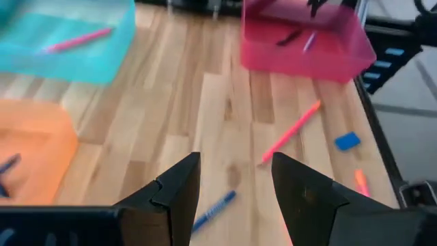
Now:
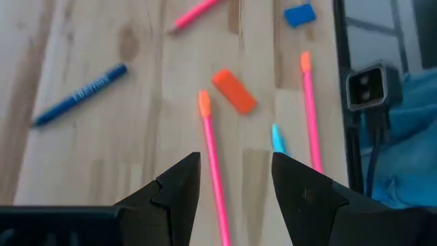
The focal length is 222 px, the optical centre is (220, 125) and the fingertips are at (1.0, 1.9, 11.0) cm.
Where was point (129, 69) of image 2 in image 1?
[236, 192]
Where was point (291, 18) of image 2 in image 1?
[341, 144]
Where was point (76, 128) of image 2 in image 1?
[208, 238]
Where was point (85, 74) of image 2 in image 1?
[210, 199]
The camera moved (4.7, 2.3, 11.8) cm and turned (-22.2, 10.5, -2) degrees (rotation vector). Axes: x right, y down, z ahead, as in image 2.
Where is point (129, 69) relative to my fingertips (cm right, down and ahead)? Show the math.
Same point in image 1: (236, 192)
Lens distortion: small
With the camera's turn undone = (236, 192) rotated by (22.2, -10.5, 2) degrees = (194, 104)
Shift in x = 194 - 129 = 65 px
Pixels from centre = 194 - 220 = -26 px
Depth = (focal length · move right - pixels from centre · move ahead) / shift = (222 · 4.7 - (-26) · 11.8) / 65 = (1043.4 - (-306.8)) / 65 = 1350.2 / 65 = 20.8 cm
Right of the camera = (x - centre x) · depth / focal length = (129 - 220) · 20.8 / 222 = -8.5 cm
Down from the camera = (y - centre y) · depth / focal length = (69 - 125) · 20.8 / 222 = -5.2 cm
Offset = (right, down, depth) - fingertips = (-8.5, -5.2, 20.8) - (1.0, 1.9, 11.0) = (-9.5, -7.1, 9.8) cm
Between the fingers? no
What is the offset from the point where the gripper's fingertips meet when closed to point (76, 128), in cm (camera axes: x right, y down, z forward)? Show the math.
Same point in image 1: (208, 238)
Lens distortion: small
With the camera's turn undone = (208, 238) rotated by (22.2, -10.5, 2) degrees = (167, 144)
Shift in x = 167 - 76 = 91 px
Pixels from centre = 167 - 220 = -53 px
Depth = (focal length · move right - pixels from centre · move ahead) / shift = (222 · 4.7 - (-53) · 11.8) / 91 = (1043.4 - (-625.4)) / 91 = 1668.8 / 91 = 18.3 cm
Right of the camera = (x - centre x) · depth / focal length = (76 - 220) · 18.3 / 222 = -11.9 cm
Down from the camera = (y - centre y) · depth / focal length = (128 - 125) · 18.3 / 222 = 0.2 cm
Offset = (right, down, depth) - fingertips = (-11.9, 0.2, 18.3) - (1.0, 1.9, 11.0) = (-12.9, -1.7, 7.3) cm
Between the fingers? no
